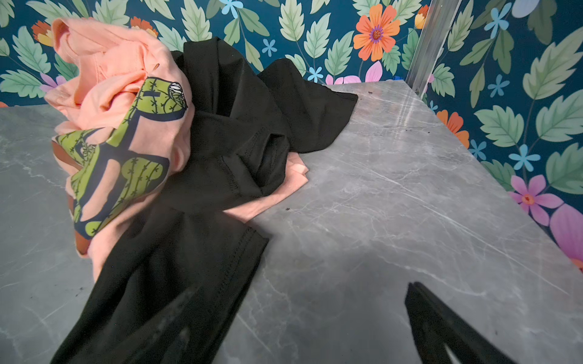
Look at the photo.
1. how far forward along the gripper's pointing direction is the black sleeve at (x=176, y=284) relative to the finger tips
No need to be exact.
4 centimetres forward.
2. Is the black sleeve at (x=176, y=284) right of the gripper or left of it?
The black sleeve at (x=176, y=284)? left.
